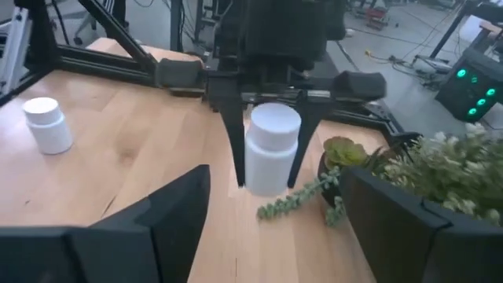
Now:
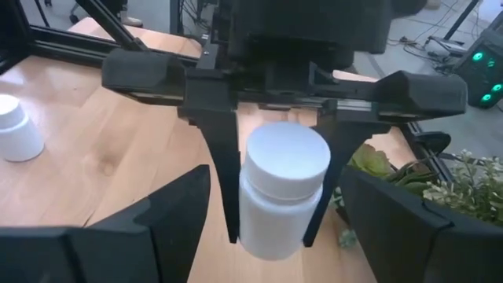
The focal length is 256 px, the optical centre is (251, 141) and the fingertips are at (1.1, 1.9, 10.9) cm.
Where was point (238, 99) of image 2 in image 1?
[241, 91]
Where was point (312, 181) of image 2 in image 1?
[290, 134]
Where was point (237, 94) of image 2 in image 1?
[241, 88]
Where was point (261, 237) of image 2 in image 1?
[259, 178]
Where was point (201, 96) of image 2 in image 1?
[218, 86]
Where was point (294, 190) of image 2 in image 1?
[280, 138]
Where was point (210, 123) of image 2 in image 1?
[225, 107]
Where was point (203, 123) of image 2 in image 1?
[221, 107]
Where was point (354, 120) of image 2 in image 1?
[319, 102]
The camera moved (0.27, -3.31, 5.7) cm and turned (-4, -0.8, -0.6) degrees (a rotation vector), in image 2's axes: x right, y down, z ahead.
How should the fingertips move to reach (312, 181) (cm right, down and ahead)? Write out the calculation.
Match in image 1: (290, 134)
Lens distortion: small
Without the rotation = (290, 134) rotated by (4, 0.8, 0.6) degrees = (294, 116)
Shift in y = 116 - 181 = -65 px
Pixels from centre = 116 - 141 = -25 px
Depth = (focal length × move down - pixels from centre × move ahead) / shift = (256 × (-3.31) - (-25) × 5.7) / (-65) = (-847.36 - (-142.5)) / (-65) = -704.86 / (-65) = 10.8 cm
Right of the camera = (x - centre x) × depth / focal length = (312 - 251) × 10.8 / 256 = 2.6 cm
Down from the camera = (y - centre y) × depth / focal length = (181 - 141) × 10.8 / 256 = 1.7 cm
From the fingertips = (right, down, depth) - fingertips = (2.6, 1.7, 10.8) - (1.1, 1.9, 10.9) = (1.5, -0.2, -0.1) cm
Would the fingertips close on that exact spot? yes
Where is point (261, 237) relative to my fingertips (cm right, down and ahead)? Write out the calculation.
Match in image 1: (259, 178)
Lens distortion: small
Without the rotation = (259, 178) rotated by (4, 0.8, 0.6) degrees = (262, 160)
Shift in y = 160 - 237 = -77 px
Pixels from centre = 160 - 141 = 19 px
Depth = (focal length × move down - pixels from centre × move ahead) / shift = (256 × (-3.31) - 19 × 5.7) / (-77) = (-847.36 - 108.3) / (-77) = -955.66 / (-77) = 12.4 cm
Right of the camera = (x - centre x) × depth / focal length = (261 - 251) × 12.4 / 256 = 0.5 cm
Down from the camera = (y - centre y) × depth / focal length = (237 - 141) × 12.4 / 256 = 4.7 cm
From the fingertips = (right, down, depth) - fingertips = (0.5, 4.7, 12.4) - (1.1, 1.9, 10.9) = (-0.6, 2.8, 1.5) cm
Would the fingertips close on that exact spot? no
